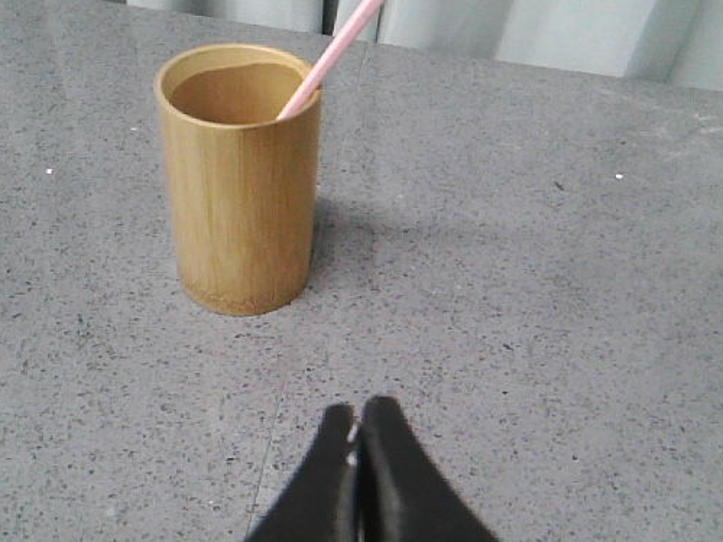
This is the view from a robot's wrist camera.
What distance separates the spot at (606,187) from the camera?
21.5 inches.

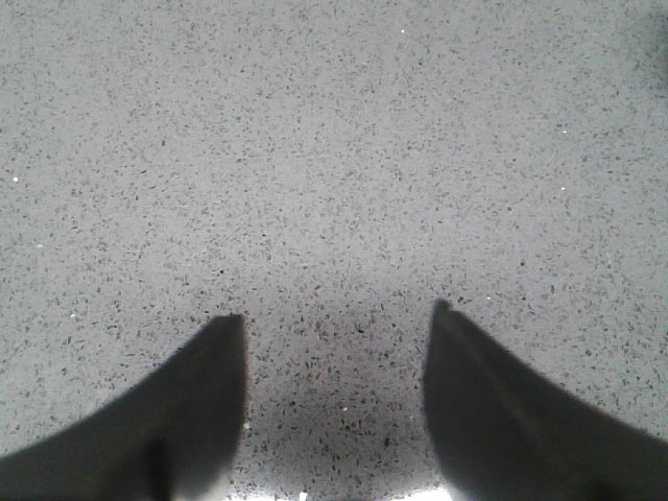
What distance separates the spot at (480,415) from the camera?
3.5 inches.

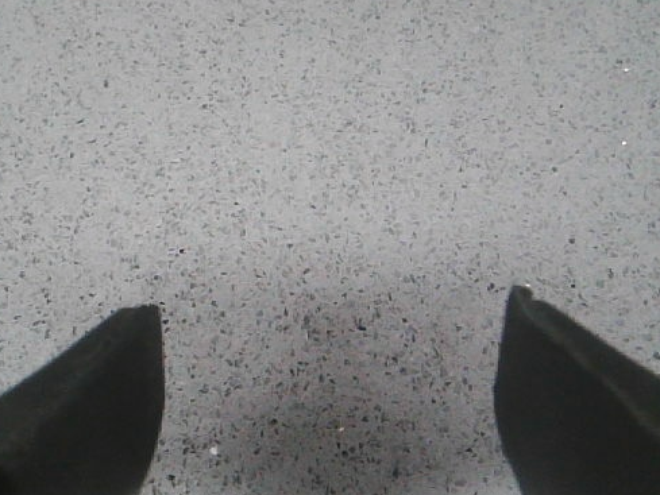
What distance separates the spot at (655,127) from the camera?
11.7 inches.

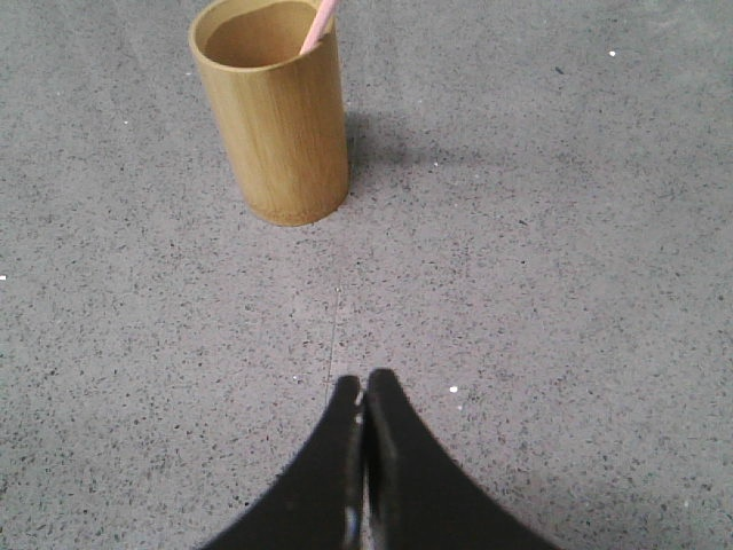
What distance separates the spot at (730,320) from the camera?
13.3 inches.

